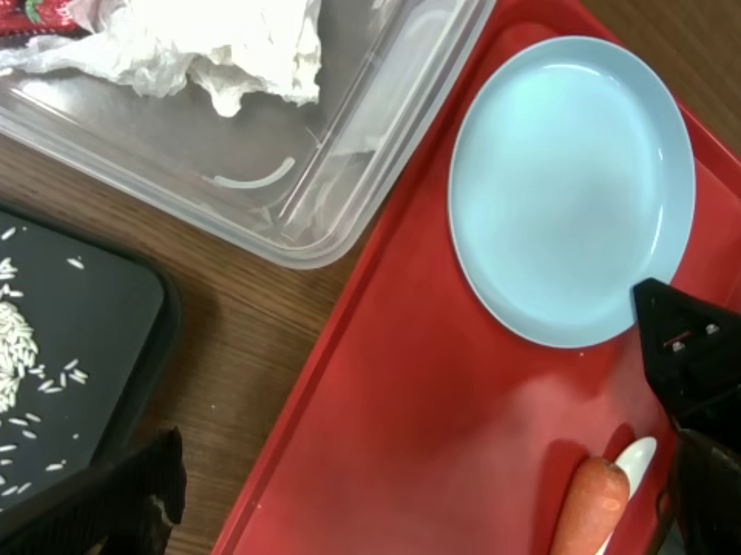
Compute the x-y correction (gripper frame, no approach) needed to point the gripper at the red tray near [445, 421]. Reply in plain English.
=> You'd move 0.4 inches to the right and 5.5 inches down.
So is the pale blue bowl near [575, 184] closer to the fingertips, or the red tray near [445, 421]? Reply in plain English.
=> Closest is the red tray.
